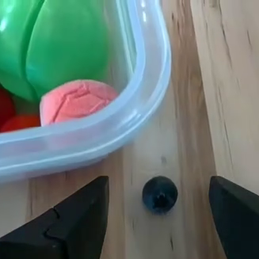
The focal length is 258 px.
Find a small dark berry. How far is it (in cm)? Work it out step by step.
Position in the image: (160, 194)
Edges: (146, 208), (172, 182)
Apparent span = sqrt((172 - 146)^2 + (208 - 182)^2) = 37 px
Physical span ≈ 1.6 cm
Depth = focal length * physical span / apparent span = 258 * 1.6 / 37 = 11.2 cm
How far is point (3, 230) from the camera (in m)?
0.111
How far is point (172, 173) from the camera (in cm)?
12.1
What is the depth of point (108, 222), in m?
0.114
